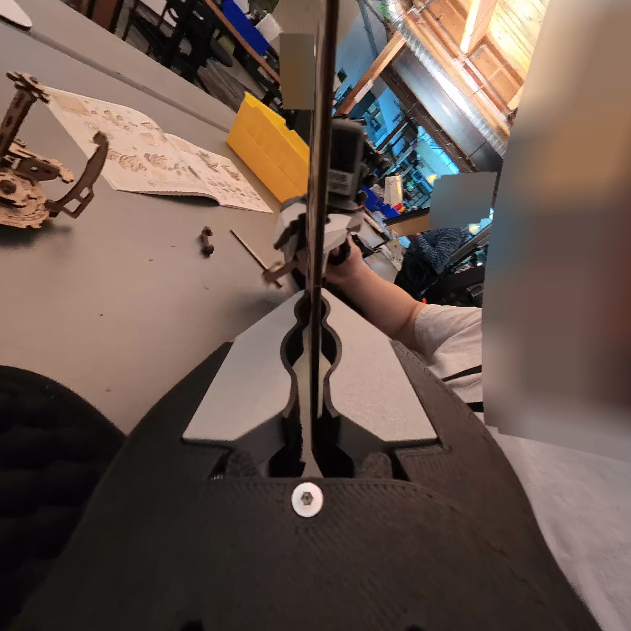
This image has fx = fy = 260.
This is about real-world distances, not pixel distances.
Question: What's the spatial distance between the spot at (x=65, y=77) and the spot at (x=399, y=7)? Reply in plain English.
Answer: Roughly 663.5 cm in a straight line.

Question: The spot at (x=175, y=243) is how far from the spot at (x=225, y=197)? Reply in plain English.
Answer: About 18.0 cm.

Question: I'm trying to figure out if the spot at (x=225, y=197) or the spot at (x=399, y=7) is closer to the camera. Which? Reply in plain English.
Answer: That's the spot at (x=225, y=197).

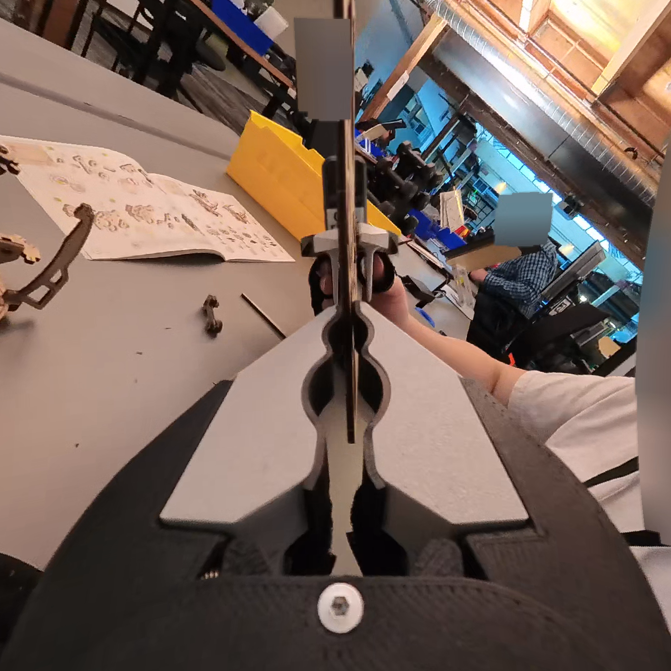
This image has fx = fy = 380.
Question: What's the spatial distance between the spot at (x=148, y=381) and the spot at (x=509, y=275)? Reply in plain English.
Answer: Roughly 205.7 cm in a straight line.

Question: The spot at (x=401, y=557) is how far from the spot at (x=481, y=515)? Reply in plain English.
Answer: About 20.9 cm.

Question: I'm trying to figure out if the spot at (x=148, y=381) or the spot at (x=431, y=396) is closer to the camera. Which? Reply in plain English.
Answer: That's the spot at (x=431, y=396).

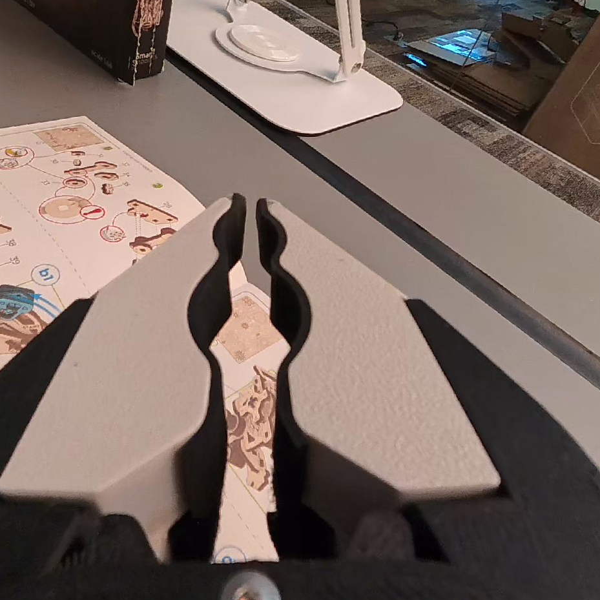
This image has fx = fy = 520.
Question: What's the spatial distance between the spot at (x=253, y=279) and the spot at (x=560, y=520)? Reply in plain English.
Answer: Roughly 18.9 cm in a straight line.

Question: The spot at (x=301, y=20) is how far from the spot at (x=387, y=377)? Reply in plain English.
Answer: About 306.5 cm.

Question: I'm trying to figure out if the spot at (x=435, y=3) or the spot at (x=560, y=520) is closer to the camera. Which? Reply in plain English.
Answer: That's the spot at (x=560, y=520).

